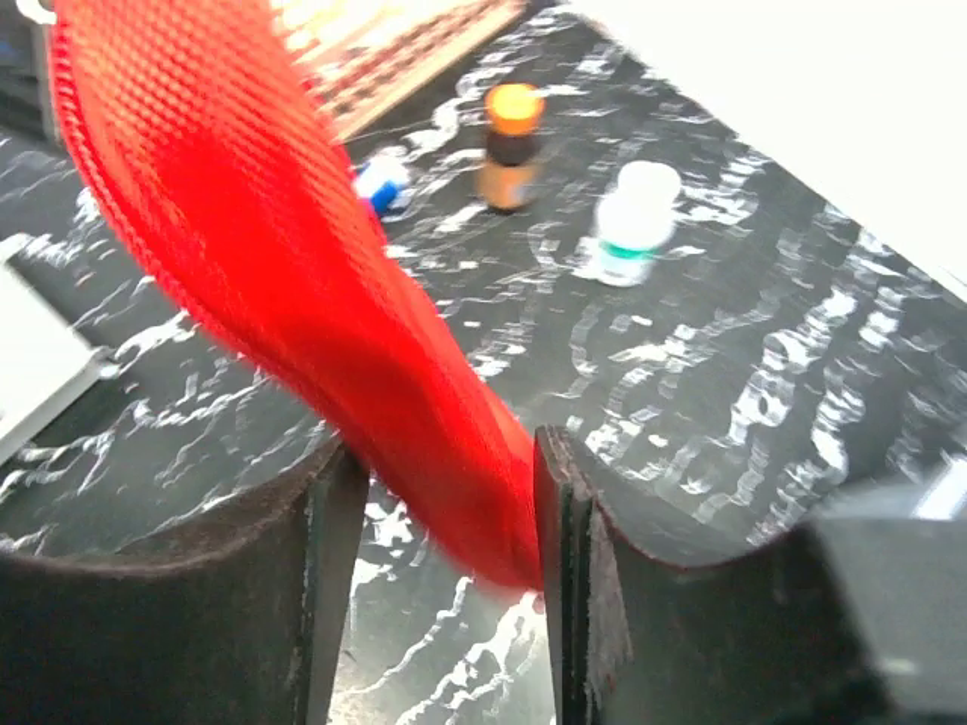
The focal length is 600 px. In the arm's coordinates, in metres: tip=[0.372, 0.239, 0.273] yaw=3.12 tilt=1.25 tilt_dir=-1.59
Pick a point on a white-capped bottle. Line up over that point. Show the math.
White-capped bottle: pixel (632, 215)
Spot straight below the gripper: (452, 434)
Offset right in the image ≈ 0.107 m
Offset up in the image ≈ 0.188 m
Image right, in the arm's axes = (cos(yaw), sin(yaw)) = (cos(3.12), sin(3.12)) = (-1.000, 0.022)
Image up, in the arm's axes = (-sin(yaw), cos(yaw)) = (-0.022, -1.000)
Move = offset right * image right + offset up * image up = 0.107 * (-1.000, 0.022) + 0.188 * (-0.022, -1.000) = (-0.111, -0.186) m
Goal = tip + move = (0.372, 0.239) + (-0.111, -0.186) = (0.261, 0.053) m
Length of the move = sqrt((-0.111)^2 + (-0.186)^2) = 0.217 m
Already lined up (within 0.02 m)? 0.217 >= 0.02, so no
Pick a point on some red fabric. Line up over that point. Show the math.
Red fabric: pixel (213, 166)
Spot straight below the gripper: (452, 434)
Offset right in the image ≈ -0.024 m
Offset up in the image ≈ 0.007 m
Image right, in the arm's axes = (cos(yaw), sin(yaw)) = (cos(3.12), sin(3.12)) = (-1.000, 0.022)
Image up, in the arm's axes = (-sin(yaw), cos(yaw)) = (-0.022, -1.000)
Move = offset right * image right + offset up * image up = -0.024 * (-1.000, 0.022) + 0.007 * (-0.022, -1.000) = (0.024, -0.008) m
Goal = tip + move = (0.372, 0.239) + (0.024, -0.008) = (0.396, 0.231) m
Length of the move = sqrt(0.024^2 + (-0.008)^2) = 0.025 m
Already lined up (within 0.02 m)? 0.025 >= 0.02, so no
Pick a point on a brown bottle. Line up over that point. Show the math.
Brown bottle: pixel (515, 106)
Spot straight below the gripper: (452, 434)
Offset right in the image ≈ 0.033 m
Offset up in the image ≈ 0.256 m
Image right, in the arm's axes = (cos(yaw), sin(yaw)) = (cos(3.12), sin(3.12)) = (-1.000, 0.022)
Image up, in the arm's axes = (-sin(yaw), cos(yaw)) = (-0.022, -1.000)
Move = offset right * image right + offset up * image up = 0.033 * (-1.000, 0.022) + 0.256 * (-0.022, -1.000) = (-0.039, -0.255) m
Goal = tip + move = (0.372, 0.239) + (-0.039, -0.255) = (0.333, -0.016) m
Length of the move = sqrt((-0.039)^2 + (-0.255)^2) = 0.258 m
Already lined up (within 0.02 m)? 0.258 >= 0.02, so no
